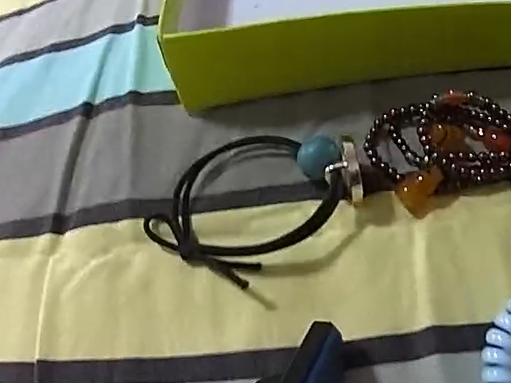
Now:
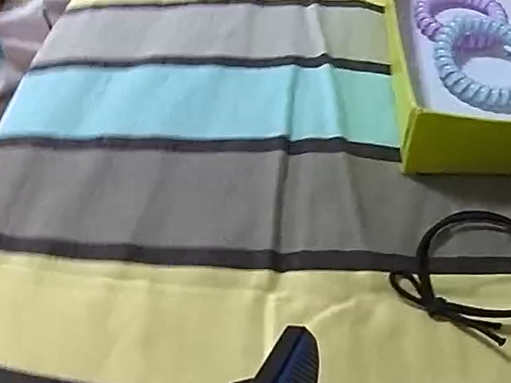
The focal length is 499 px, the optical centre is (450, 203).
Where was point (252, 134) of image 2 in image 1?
[63, 107]
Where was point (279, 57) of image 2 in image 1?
[102, 29]
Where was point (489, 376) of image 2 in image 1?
[244, 327]
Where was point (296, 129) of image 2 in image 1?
[99, 93]
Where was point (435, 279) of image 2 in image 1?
[197, 220]
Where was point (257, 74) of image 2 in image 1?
[80, 51]
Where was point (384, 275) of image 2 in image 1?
[140, 222]
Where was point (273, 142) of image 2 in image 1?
[77, 110]
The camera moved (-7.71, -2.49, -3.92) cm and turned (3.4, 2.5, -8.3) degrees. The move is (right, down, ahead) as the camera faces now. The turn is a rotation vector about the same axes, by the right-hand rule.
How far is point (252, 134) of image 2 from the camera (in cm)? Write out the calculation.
In image 1: (63, 107)
Lens distortion: too large to triangulate
Depth by eye: about 18.9 cm
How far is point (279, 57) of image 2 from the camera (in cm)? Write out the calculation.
In image 1: (102, 29)
Lens distortion: too large to triangulate
Depth by eye: about 21.7 cm
